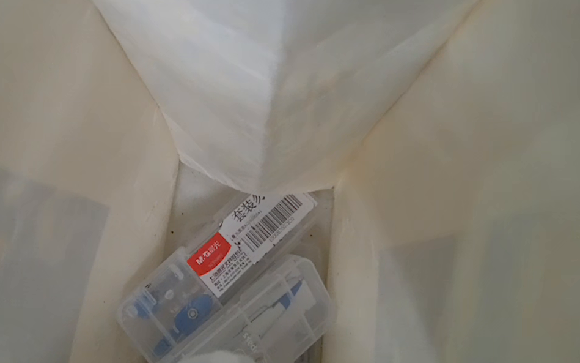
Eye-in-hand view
Operator: How far is the spot at pixel [277, 337] from the spot at pixel [131, 11] (m)?
Robot: 0.170 metres.
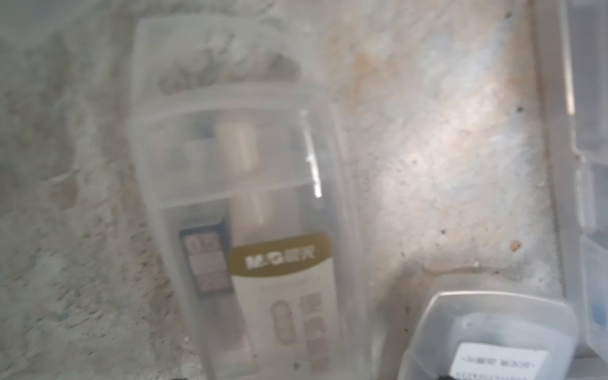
Operator: How far is the spot at pixel [363, 29] from the spot at pixel [448, 89] (m)?
Robot: 0.023 metres.
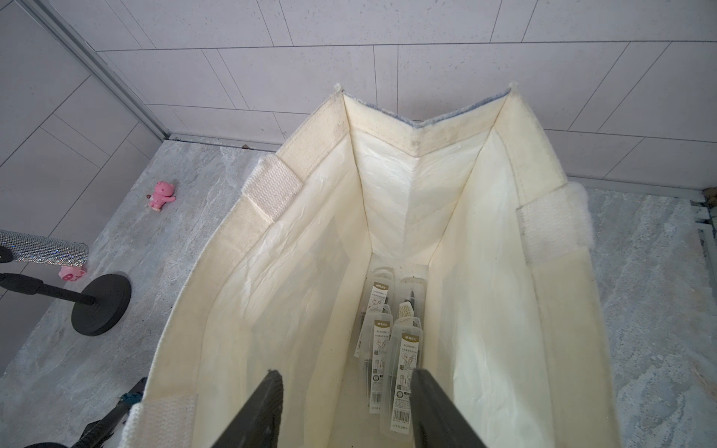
Operator: How far is the spot at pixel [194, 230] from the spot at pixel [407, 189] (m)?
Robot: 0.509 metres.
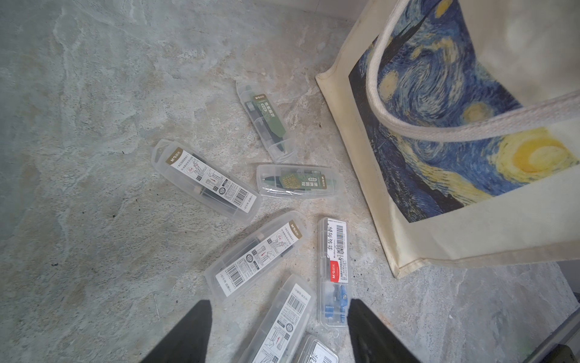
Operator: How far is the spot at pixel [459, 214] from the spot at pixel [414, 309] (m)?
Robot: 0.164 metres.
